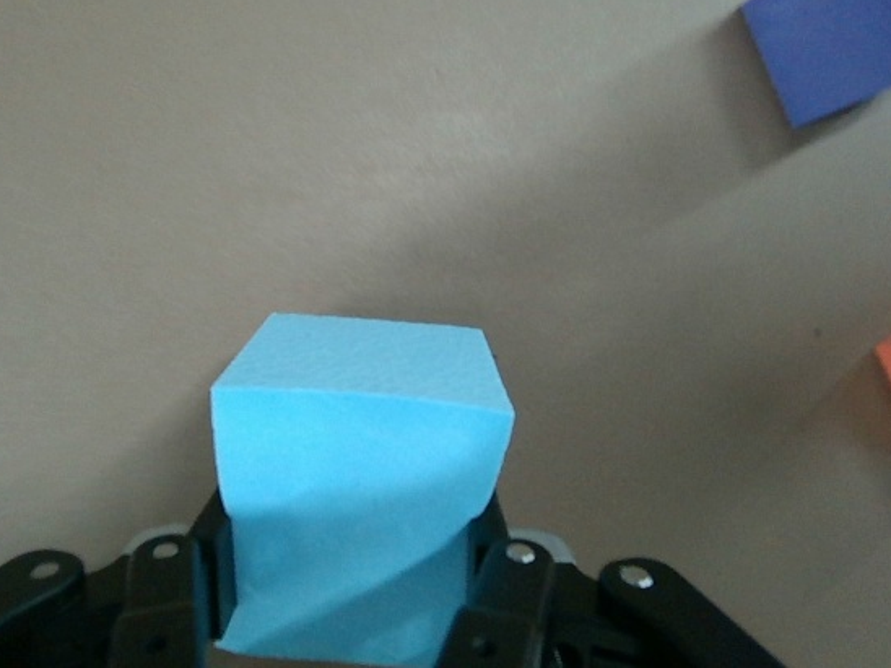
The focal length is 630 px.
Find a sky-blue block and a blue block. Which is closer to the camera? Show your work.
Sky-blue block: at (363, 431), depth ≈ 12.3 cm
Blue block: at (833, 26), depth ≈ 25.1 cm
Depths: 12.3 < 25.1
Answer: sky-blue block
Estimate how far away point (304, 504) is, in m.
0.13
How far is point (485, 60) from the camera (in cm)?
24.6
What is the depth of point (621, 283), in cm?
24.9
